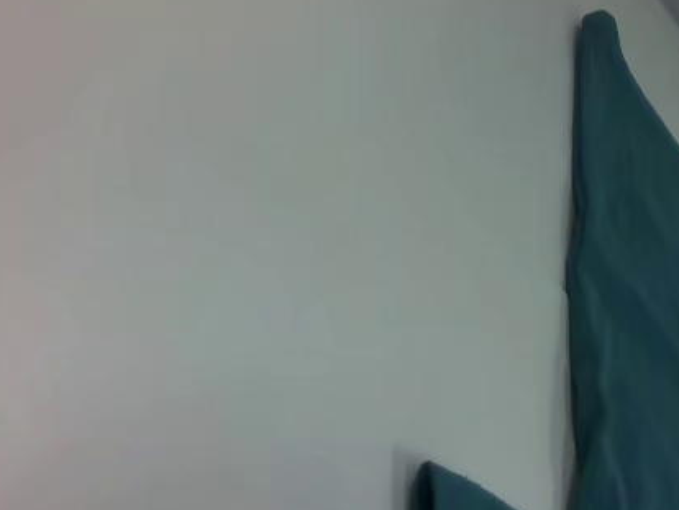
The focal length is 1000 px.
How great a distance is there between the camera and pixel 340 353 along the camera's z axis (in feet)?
0.876

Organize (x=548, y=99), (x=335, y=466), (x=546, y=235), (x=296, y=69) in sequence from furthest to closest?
(x=548, y=99) → (x=546, y=235) → (x=296, y=69) → (x=335, y=466)

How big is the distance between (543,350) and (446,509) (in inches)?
4.60

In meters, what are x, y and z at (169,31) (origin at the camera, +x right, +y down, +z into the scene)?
(-0.046, -0.061, 0.280)

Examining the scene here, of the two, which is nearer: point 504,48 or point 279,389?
point 279,389

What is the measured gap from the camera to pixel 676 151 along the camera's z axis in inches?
24.81

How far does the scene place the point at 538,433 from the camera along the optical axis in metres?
0.333

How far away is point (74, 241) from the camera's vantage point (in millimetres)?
214

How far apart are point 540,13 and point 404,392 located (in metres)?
0.356

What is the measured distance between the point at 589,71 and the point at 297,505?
1.371ft

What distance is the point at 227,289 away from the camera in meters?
0.244

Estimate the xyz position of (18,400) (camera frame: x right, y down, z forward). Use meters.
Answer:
(-0.058, 0.027, 0.184)

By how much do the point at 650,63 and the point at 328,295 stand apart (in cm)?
53.4

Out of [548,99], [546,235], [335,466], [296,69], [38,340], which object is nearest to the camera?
[38,340]

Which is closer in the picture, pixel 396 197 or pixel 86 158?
pixel 86 158

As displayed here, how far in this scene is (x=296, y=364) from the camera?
25.0cm

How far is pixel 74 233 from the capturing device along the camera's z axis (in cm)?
21.5

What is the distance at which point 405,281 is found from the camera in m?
0.312

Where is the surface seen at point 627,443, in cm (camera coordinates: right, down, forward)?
(10.8, 7.1, 37.1)

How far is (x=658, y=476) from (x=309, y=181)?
0.613 ft

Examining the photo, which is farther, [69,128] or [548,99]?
[548,99]

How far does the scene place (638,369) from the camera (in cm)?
41.8

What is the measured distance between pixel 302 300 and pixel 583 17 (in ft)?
1.460
